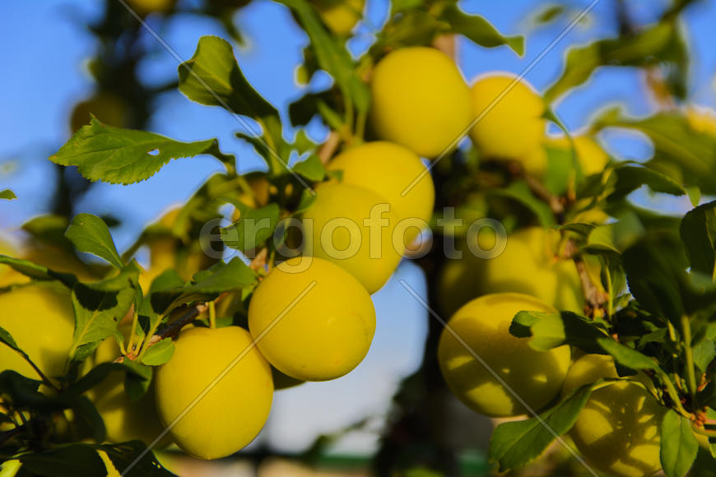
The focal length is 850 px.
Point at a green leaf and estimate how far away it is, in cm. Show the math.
Pixel: (123, 152)
Endpoints: (49, 159), (212, 149)
Apparent size = √((212 - 49)² + (159 - 149)²) = 163 px
Physical size ≈ 4.4 cm
Depth = focal length × physical size / apparent size = 850 × 4.4 / 163 = 22.9 cm
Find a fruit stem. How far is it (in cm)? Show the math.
Pixel: (689, 355)
Endpoints: (685, 315), (693, 398)
Apparent size = √((693 - 685)² + (398 - 315)²) = 83 px
Physical size ≈ 2.0 cm
Depth = focal length × physical size / apparent size = 850 × 2.0 / 83 = 20.5 cm
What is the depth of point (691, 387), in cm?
21.0
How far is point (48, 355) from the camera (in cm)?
22.9
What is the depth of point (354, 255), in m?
0.24
